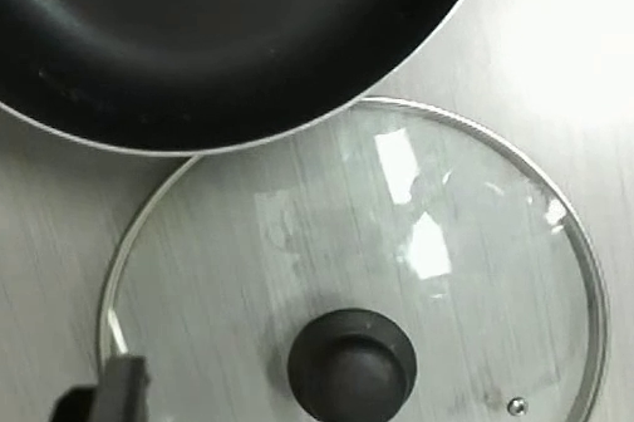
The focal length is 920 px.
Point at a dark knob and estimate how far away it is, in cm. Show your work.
Location: (350, 358)
Endpoints: (288, 370), (416, 370)
Apparent span = 416 - 288 = 128 px
True span ≈ 5.9 cm
Depth = focal length × true span / apparent span = 920 × 5.9 / 128 = 42.4 cm
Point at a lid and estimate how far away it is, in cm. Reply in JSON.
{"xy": [355, 295], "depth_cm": 46.4}
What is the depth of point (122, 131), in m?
0.39
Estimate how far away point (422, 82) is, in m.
0.43
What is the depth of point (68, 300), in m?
0.48
